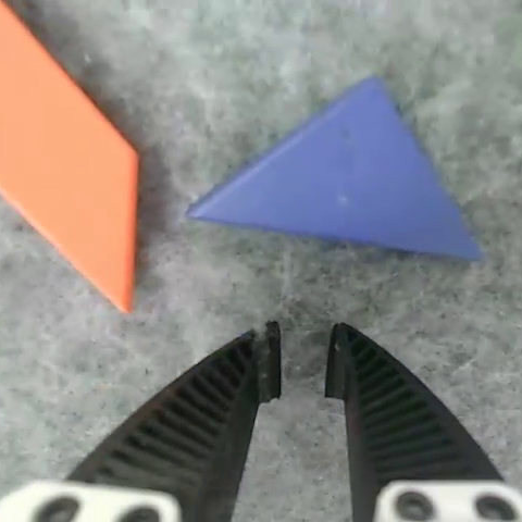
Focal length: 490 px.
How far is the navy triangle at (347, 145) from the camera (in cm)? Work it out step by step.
True size ≈ 3.1 cm
Edge pixels: (333, 239), (356, 85)
Apparent size = sqrt((356 - 333)^2 + (239 - 85)^2) = 156 px
Distance from the camera = focal length * true size / apparent size = 490 * 3.1 / 156 = 9.7 cm
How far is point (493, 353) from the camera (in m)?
0.13
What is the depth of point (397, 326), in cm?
12.5
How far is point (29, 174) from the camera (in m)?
0.10
